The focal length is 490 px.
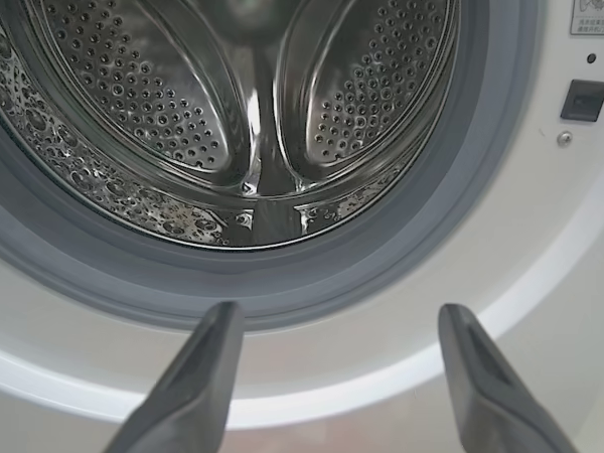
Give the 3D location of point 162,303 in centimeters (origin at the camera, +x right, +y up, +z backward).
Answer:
(-9.0, -5.1, -32.8)

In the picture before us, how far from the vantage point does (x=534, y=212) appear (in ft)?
0.946

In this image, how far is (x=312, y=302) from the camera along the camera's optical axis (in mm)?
333

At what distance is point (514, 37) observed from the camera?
238 mm

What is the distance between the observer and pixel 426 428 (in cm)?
38.1

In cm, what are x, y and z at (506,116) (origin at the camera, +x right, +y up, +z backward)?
(11.0, 5.9, -26.1)

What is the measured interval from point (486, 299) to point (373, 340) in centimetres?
8.4

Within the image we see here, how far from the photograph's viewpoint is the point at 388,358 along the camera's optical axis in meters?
0.349

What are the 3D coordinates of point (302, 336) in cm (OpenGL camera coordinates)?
(0.1, -7.9, -34.8)

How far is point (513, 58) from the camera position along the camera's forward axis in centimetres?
24.3

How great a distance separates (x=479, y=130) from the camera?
26.4 centimetres

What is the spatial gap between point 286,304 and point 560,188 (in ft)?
0.614

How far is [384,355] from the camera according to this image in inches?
13.71

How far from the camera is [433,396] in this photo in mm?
360

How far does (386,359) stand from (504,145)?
171mm

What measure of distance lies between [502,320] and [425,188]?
11.0 cm
